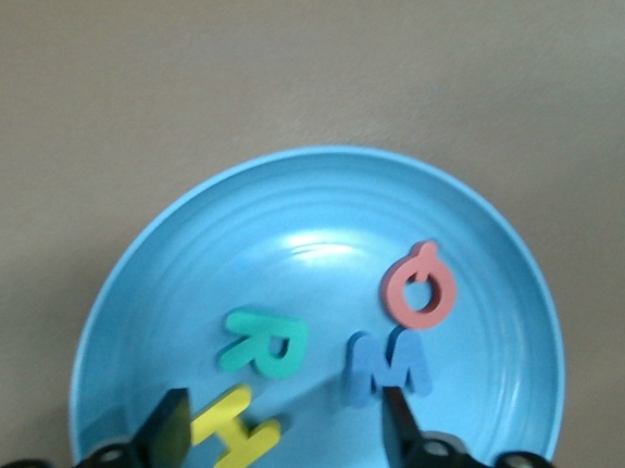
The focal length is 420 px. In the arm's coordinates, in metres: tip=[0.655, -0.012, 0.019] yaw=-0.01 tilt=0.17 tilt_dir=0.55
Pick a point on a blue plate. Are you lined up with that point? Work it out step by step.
Blue plate: pixel (295, 234)
Spot straight below the gripper: (281, 383)
Offset right in the image ≈ 0.006 m
Offset up in the image ≈ 0.065 m
Image right, in the arm's axes = (cos(yaw), sin(yaw)) = (cos(-0.01), sin(-0.01)) = (1.000, -0.010)
Image up, in the arm's axes = (-sin(yaw), cos(yaw)) = (0.010, 1.000)
Move = offset right × image right + offset up × image up = 0.006 × (1.000, -0.010) + 0.065 × (0.010, 1.000) = (0.007, 0.065) m
Target = tip + move = (0.655, -0.012) + (0.007, 0.065) = (0.662, 0.053) m
Distance to move = √(0.007² + 0.065²) = 0.065 m
Lined up (within 0.02 m)? 0.065 ≥ 0.02, so no
